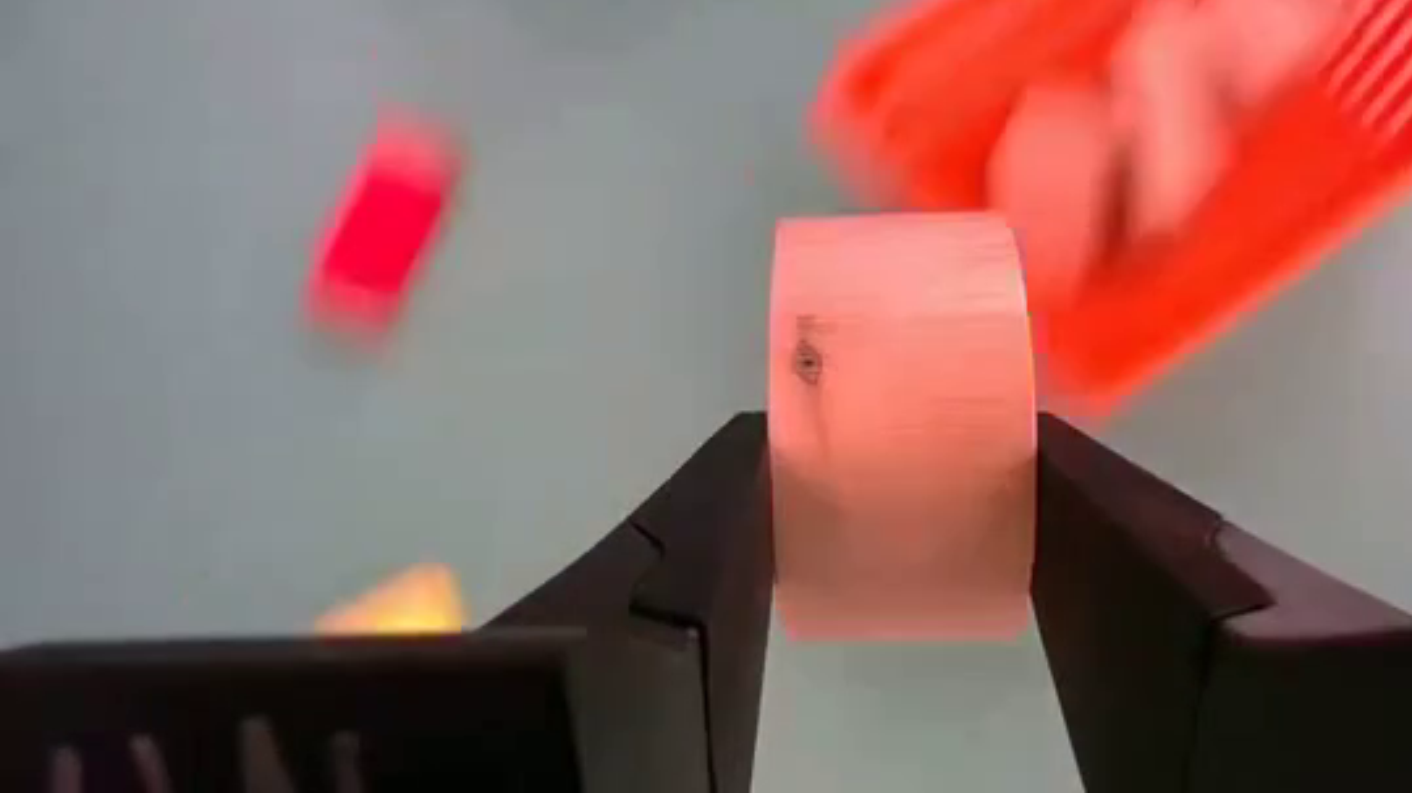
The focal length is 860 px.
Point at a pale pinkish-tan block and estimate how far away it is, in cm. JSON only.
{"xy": [902, 459], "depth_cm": 9.5}
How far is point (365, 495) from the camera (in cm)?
27.4
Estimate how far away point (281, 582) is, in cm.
27.1
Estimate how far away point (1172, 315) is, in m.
0.196
